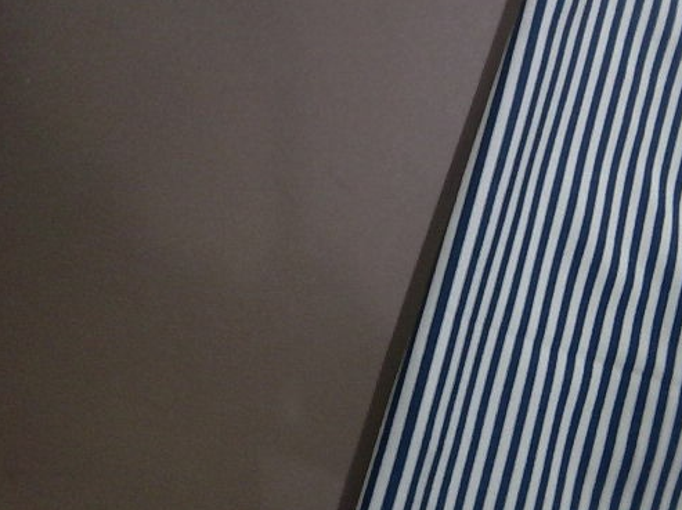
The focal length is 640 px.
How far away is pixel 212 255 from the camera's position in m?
0.182

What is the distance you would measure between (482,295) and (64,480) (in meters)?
0.127

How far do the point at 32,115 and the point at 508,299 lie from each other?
14.6 cm

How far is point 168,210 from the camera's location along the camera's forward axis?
18.0cm

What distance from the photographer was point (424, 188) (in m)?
0.197

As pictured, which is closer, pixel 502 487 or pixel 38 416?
pixel 38 416

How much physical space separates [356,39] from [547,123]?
0.068 m

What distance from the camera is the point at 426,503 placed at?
0.623ft

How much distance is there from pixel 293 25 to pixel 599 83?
104 mm

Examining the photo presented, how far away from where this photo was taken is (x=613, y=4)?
0.707ft

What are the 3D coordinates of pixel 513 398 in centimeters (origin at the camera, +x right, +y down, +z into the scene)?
(5.3, 4.5, 19.8)

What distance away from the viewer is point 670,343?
207 mm

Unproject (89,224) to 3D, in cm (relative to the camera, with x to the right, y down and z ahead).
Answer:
(-6.7, -0.8, 17.5)

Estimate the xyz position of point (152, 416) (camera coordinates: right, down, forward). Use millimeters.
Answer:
(-50, 43, 177)

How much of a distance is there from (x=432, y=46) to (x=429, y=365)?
0.325ft

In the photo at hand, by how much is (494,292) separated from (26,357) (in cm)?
13.3

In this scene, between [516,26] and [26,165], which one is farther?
[516,26]

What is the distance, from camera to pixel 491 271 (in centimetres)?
20.0

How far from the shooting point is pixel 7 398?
169mm

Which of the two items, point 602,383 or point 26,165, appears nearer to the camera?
point 26,165

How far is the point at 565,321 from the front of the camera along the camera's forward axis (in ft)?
0.667
